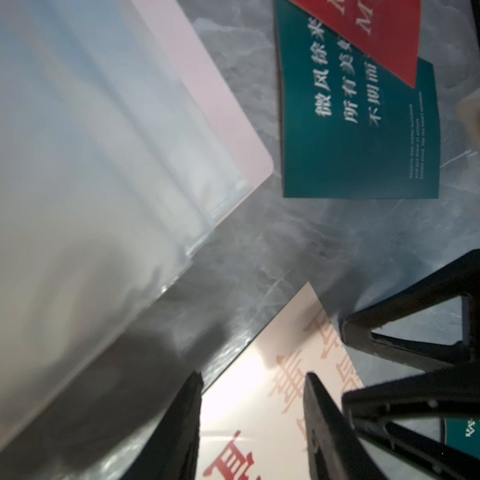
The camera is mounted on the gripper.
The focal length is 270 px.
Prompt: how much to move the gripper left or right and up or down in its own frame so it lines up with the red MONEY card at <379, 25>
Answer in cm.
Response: To center the red MONEY card at <379, 25> on the tool axis, the gripper moves 7.6cm right and 12.1cm up.

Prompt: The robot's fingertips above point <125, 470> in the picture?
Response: Yes.

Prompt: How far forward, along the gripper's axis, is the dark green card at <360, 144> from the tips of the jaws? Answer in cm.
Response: About 9.9cm, forward only.

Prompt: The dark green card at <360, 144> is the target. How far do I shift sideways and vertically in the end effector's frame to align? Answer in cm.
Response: Aligning the claw with the dark green card at <360, 144> in the gripper's own frame takes 6.1cm right and 6.2cm up.

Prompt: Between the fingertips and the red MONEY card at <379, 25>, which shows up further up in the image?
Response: In the image, the red MONEY card at <379, 25> appears further up.

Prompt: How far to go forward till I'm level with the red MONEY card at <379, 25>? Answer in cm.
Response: Roughly 13.9cm ahead of the tips.

